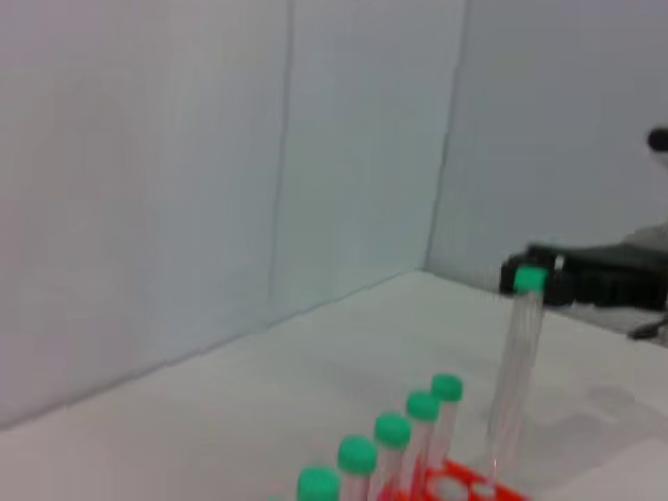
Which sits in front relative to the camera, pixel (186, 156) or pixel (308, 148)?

pixel (186, 156)

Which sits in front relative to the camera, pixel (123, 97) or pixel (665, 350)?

pixel (123, 97)

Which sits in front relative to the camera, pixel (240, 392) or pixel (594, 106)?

pixel (240, 392)

